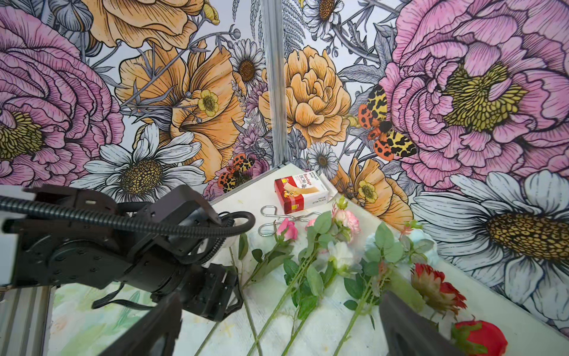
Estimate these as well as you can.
[request] From the jaws, how far left or right is the pink ruffled bloom at x=475, y=83?
A) right: 295 millimeters B) left: 295 millimeters
[reply] A)
[request] Seen from my wrist camera, is the green stem at x=362, y=302 above or below my line, and how far?
A) down: 250 millimeters B) up: 250 millimeters
[reply] A)
[request] Is the green stem at x=362, y=302 to the gripper's left or to its right?
A) left B) right
[reply] B)
[request] How much does the wrist need to advance for the fingertips to be even with the pink ruffled bloom at x=475, y=83?
A) 276 millimeters B) 614 millimeters C) 411 millimeters D) 917 millimeters
[reply] A)
